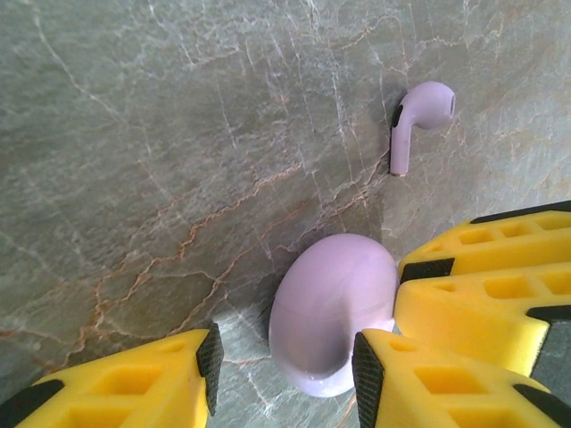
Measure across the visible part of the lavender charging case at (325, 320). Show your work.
Real size ≈ 4.7 cm
Edge pixels: (287, 377), (379, 243)
Apparent size = sqrt((379 - 287)^2 + (377 - 243)^2) = 163 px
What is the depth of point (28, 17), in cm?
5.5
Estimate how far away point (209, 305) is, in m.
0.091
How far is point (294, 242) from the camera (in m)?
0.105
